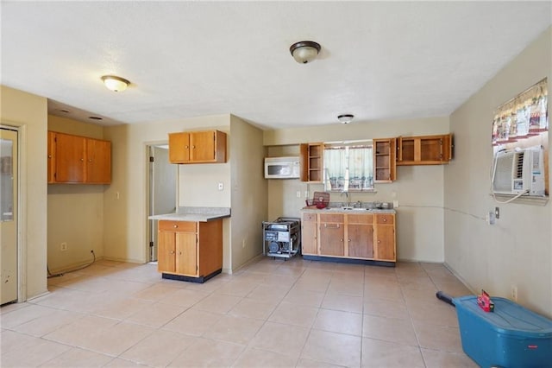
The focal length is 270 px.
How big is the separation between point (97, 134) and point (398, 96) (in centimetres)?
502

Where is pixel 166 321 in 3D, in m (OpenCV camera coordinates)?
(-1.07, 1.35, 2.66)

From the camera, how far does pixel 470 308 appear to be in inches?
78.0

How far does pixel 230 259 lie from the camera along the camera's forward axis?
418 centimetres

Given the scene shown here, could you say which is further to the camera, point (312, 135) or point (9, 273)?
point (312, 135)

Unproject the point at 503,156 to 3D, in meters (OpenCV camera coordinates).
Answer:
(2.04, -0.24, 2.43)

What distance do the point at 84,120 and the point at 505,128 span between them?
5.73 meters

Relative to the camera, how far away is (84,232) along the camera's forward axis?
15.3 feet

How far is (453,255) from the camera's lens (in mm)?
4082

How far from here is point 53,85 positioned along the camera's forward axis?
9.84 ft

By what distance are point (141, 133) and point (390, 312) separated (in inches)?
182

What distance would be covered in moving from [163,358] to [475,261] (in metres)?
3.45

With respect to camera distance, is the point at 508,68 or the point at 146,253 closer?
the point at 508,68

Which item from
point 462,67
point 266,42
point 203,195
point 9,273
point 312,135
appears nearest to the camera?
point 266,42

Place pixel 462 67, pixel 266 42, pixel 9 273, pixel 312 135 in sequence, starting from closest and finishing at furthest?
pixel 266 42
pixel 462 67
pixel 9 273
pixel 312 135

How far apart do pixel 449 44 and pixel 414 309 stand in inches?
100

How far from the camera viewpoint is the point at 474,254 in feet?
10.6

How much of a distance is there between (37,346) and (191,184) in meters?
2.66

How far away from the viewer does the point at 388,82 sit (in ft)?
9.55

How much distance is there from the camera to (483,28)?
74.9 inches

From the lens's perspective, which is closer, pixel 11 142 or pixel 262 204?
pixel 11 142

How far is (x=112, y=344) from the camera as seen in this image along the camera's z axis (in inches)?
89.9

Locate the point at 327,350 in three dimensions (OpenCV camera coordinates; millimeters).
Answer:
(413, 1337, 2186)
